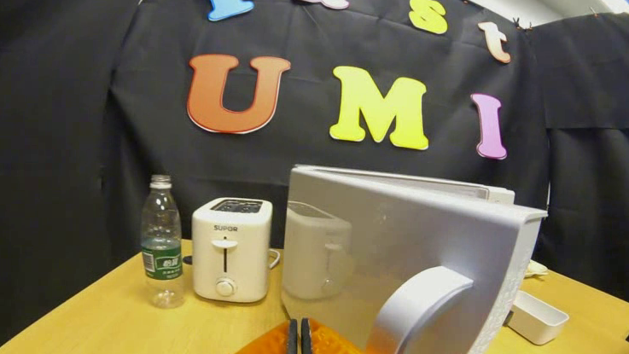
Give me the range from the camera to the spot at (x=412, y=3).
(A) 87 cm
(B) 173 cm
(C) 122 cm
A
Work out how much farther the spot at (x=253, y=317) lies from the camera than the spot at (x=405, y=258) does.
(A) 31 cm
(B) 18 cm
B
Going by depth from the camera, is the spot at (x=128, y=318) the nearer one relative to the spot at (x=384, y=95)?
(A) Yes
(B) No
A
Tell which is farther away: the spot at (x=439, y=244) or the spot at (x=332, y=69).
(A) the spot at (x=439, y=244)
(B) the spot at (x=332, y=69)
B
